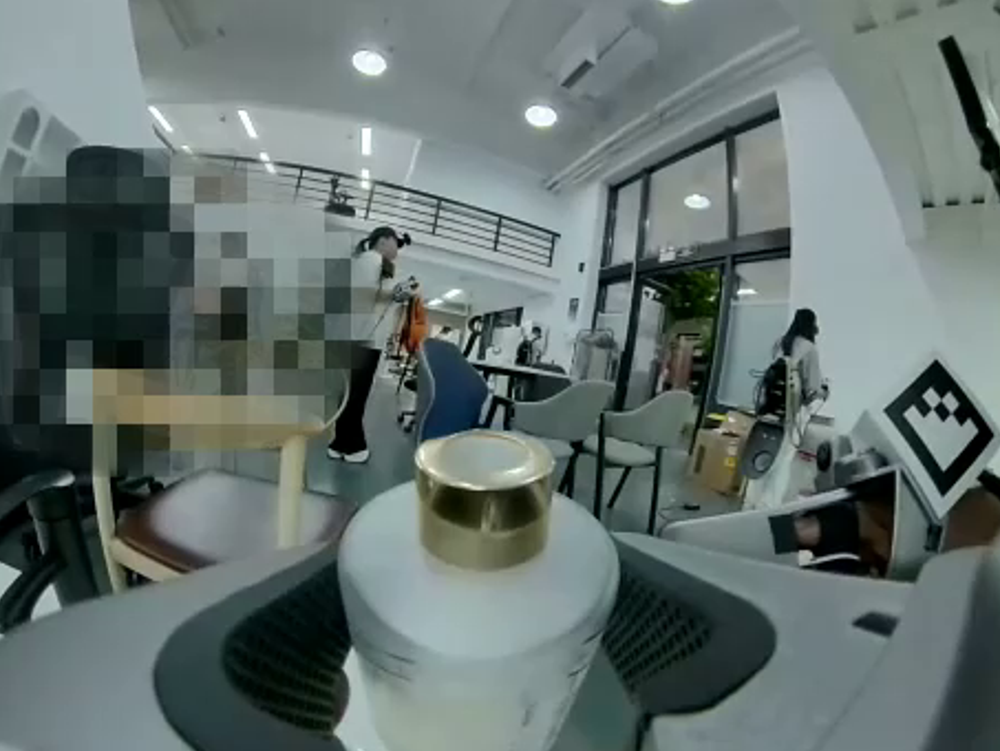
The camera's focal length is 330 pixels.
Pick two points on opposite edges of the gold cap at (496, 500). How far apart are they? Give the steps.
Actual size ≈ 2.6 cm
Opposite edges: (418, 500), (550, 500)
Size in pixels = 550 − 418 = 132 px
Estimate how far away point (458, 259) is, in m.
5.67
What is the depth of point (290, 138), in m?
4.90
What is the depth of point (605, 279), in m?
5.62
